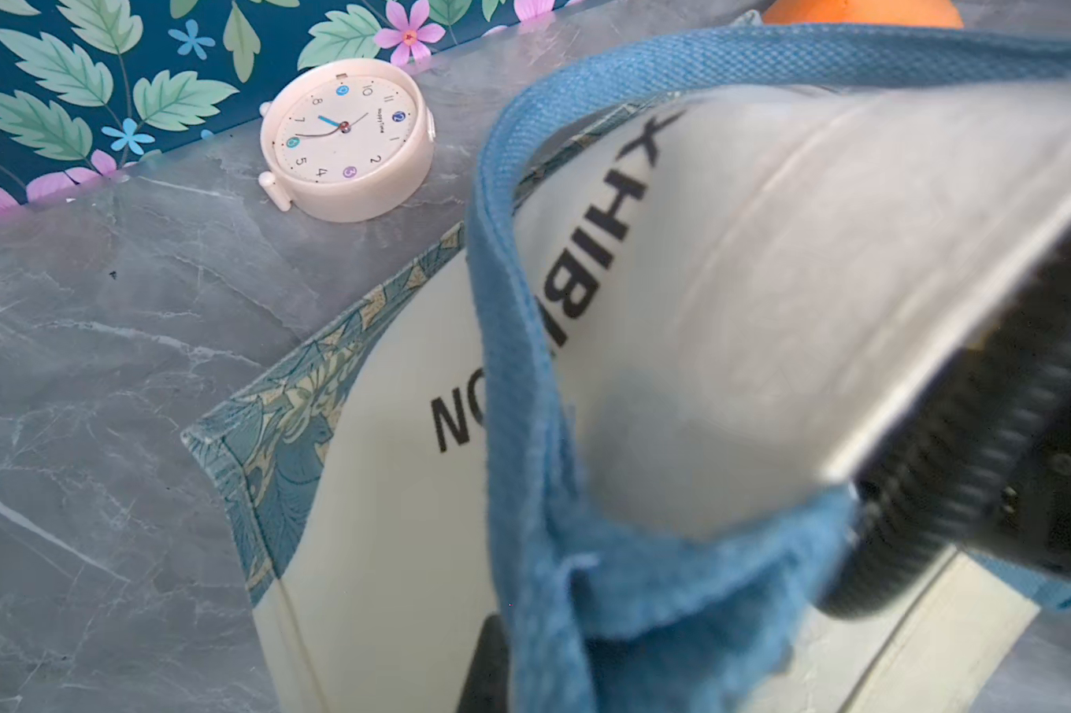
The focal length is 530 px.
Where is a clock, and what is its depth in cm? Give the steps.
Location: (350, 128)
Endpoints: (261, 138), (433, 142)
Size in pixels = √((433 - 261)² + (142 - 138)²) = 172 px
Physical size ≈ 13.0 cm
Depth = focal length · physical size / size in pixels = 530 · 13.0 / 172 = 40.1 cm
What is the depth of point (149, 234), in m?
0.420
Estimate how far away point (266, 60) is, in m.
0.443
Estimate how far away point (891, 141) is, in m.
0.064
